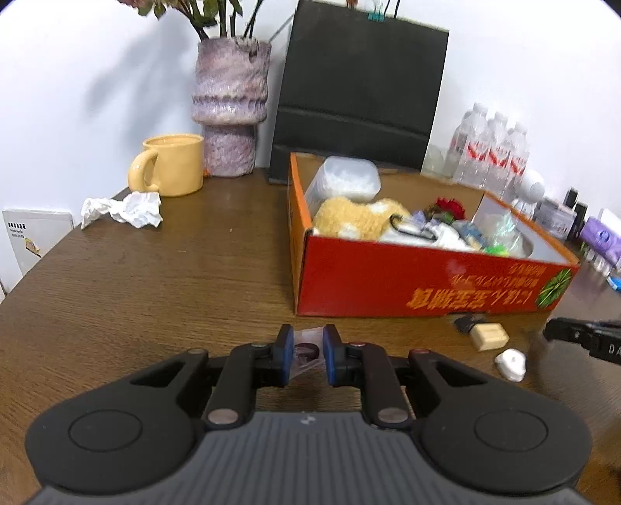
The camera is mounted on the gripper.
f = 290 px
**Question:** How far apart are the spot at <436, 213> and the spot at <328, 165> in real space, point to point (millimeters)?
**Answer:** 206

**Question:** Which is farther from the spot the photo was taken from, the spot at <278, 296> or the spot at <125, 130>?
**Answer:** spot at <125, 130>

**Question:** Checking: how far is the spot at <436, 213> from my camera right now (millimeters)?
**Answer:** 403

